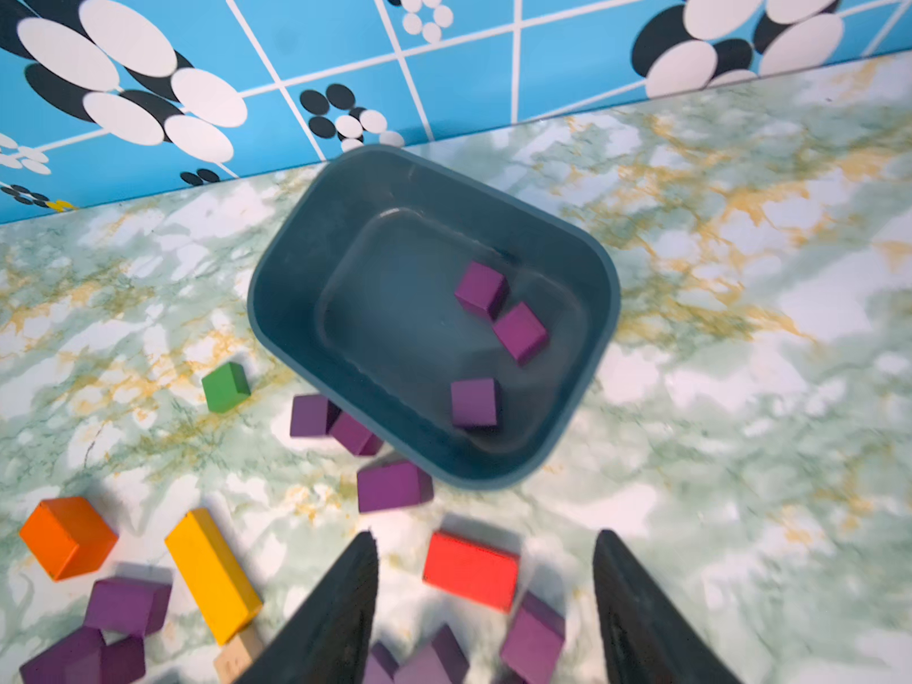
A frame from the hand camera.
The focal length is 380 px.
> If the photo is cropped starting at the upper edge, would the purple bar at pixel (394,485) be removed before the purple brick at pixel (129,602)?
yes
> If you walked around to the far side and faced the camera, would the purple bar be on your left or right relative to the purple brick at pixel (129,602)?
left
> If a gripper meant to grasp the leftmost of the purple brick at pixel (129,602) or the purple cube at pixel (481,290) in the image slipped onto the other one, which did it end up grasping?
the purple cube
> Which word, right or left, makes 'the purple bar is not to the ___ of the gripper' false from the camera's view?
left
